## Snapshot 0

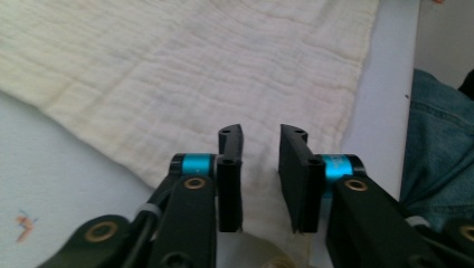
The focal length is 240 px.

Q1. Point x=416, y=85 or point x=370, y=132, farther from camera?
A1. Point x=416, y=85

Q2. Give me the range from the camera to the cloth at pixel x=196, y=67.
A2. Around 0.162 m

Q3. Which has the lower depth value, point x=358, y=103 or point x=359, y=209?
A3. Point x=359, y=209

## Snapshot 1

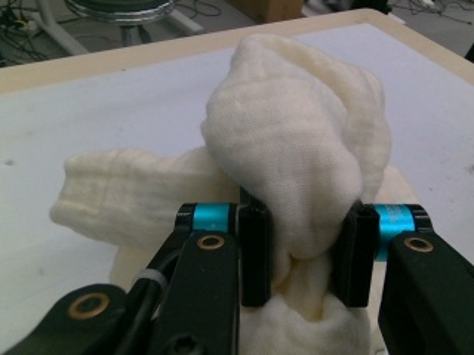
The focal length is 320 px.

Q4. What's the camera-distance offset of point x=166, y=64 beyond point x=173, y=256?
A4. Around 0.293 m

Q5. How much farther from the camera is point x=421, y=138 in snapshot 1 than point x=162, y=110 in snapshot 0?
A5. 0.182 m

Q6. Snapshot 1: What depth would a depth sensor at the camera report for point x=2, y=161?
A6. Around 0.258 m

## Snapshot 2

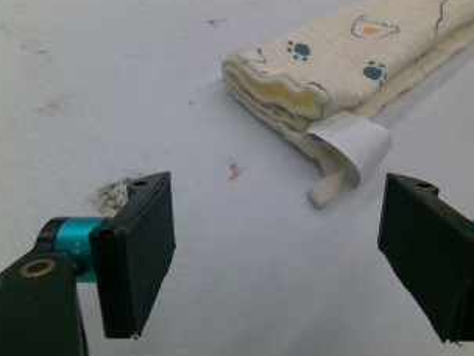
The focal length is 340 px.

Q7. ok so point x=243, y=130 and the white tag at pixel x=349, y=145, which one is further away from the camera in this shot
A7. Point x=243, y=130

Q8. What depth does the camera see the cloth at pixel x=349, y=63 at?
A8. Around 0.190 m

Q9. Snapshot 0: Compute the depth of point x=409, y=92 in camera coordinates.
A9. Around 0.174 m

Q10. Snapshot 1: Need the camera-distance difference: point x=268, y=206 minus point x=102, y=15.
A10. Around -0.878 m

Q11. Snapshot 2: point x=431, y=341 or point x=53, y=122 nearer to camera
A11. Point x=431, y=341

